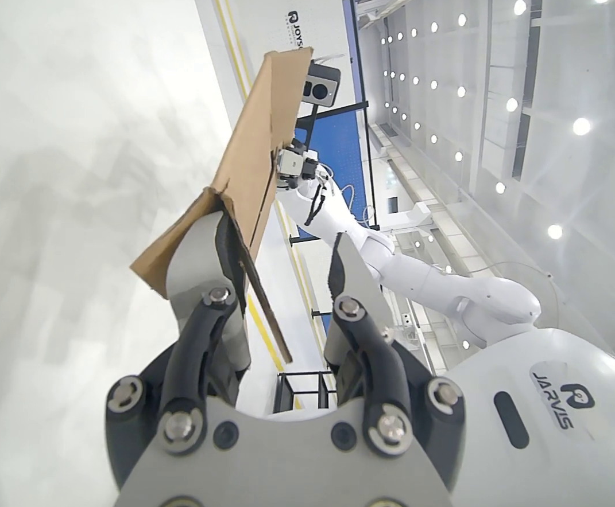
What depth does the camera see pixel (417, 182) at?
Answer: 653.1 cm.
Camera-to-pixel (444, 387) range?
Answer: 7.3 cm.
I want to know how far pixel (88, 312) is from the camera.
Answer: 22.1 cm.
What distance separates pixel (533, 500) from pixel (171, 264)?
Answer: 43.7 cm.
